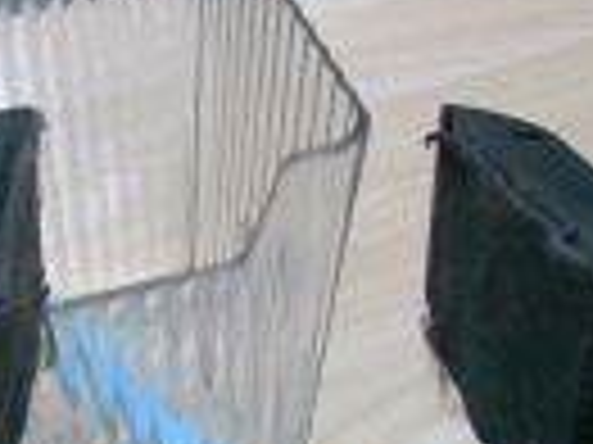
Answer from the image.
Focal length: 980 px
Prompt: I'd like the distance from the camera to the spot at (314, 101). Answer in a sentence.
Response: The range from the camera to the spot at (314, 101) is 16.6 centimeters.

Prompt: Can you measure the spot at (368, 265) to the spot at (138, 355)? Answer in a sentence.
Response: Measured point to point, the spot at (368, 265) and the spot at (138, 355) are 13.0 centimeters apart.

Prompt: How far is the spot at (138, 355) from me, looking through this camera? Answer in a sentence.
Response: The camera is separated from the spot at (138, 355) by 15.8 centimeters.

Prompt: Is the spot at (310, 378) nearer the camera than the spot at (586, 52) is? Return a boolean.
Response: True

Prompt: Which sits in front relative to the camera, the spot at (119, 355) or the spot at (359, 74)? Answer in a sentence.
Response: When the spot at (119, 355) and the spot at (359, 74) are compared by distance to the camera, the closer is the spot at (119, 355).

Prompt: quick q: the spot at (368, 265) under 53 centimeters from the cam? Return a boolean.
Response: True

